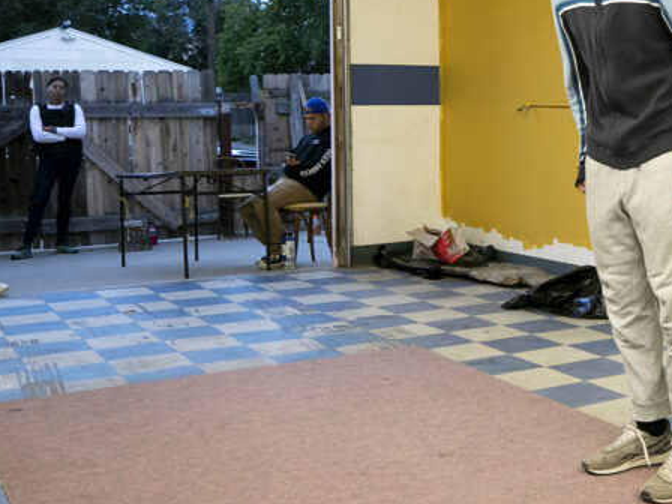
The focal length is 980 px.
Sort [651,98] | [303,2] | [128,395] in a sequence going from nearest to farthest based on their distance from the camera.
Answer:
[651,98] → [128,395] → [303,2]

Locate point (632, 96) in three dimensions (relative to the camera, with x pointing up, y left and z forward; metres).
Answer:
(0.47, -0.90, 2.87)

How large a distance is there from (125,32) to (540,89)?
3974 cm

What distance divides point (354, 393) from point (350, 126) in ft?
13.0

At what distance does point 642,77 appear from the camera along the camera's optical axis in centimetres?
285

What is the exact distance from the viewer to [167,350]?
17.3 feet

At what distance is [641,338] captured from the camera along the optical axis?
3.06 metres

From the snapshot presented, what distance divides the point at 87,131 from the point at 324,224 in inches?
125

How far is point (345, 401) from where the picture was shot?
4.18m

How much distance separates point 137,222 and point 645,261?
8.10 meters

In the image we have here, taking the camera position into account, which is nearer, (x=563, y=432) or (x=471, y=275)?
(x=563, y=432)

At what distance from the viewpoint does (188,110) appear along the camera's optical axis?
1109 centimetres

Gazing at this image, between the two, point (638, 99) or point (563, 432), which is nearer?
point (638, 99)

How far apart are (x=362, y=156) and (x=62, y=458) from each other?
4740 mm

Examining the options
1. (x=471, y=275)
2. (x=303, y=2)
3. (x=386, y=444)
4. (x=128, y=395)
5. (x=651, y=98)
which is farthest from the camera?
(x=303, y=2)

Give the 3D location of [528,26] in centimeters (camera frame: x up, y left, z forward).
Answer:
(165, -141, 693)

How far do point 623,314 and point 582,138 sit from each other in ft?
1.99

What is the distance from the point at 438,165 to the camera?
8.27 m

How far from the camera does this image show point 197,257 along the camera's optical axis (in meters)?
8.51

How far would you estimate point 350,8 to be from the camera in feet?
25.4

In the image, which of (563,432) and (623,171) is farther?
(563,432)

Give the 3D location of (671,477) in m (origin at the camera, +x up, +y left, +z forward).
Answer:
(-0.68, -1.02, 2.94)

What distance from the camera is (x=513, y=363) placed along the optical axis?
4.70 metres
